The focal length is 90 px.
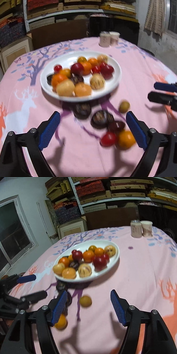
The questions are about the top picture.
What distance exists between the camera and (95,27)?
107.2cm

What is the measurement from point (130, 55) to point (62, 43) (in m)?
0.444

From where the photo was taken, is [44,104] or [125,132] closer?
[125,132]

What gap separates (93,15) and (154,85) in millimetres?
1449

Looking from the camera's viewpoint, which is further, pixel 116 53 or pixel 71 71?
pixel 116 53

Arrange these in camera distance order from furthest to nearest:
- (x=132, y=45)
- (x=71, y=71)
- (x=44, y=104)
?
(x=132, y=45)
(x=71, y=71)
(x=44, y=104)

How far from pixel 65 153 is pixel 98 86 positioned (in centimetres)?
17.3

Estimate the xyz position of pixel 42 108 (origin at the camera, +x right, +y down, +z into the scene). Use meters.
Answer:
(-0.123, 0.051, 0.208)

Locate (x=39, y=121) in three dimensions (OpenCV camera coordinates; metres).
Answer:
(-0.119, 0.079, 0.181)

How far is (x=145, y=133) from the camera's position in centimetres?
6.3

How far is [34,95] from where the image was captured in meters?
0.240

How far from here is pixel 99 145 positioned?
147mm

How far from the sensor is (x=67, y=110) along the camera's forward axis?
0.206 m

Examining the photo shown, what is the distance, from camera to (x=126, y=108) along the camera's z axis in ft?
0.610

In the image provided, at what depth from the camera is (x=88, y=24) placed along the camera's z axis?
1.076 metres

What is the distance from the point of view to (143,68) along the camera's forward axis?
0.320m

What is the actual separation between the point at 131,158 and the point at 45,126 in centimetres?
16.7

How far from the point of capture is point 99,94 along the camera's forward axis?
191 mm

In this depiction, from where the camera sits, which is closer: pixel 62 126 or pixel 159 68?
pixel 62 126

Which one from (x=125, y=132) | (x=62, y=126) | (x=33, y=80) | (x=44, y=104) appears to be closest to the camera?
(x=125, y=132)

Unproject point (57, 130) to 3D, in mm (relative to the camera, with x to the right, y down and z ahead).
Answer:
(-68, 91, 171)

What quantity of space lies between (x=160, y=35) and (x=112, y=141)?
1650 mm

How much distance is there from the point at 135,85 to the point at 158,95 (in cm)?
15.9
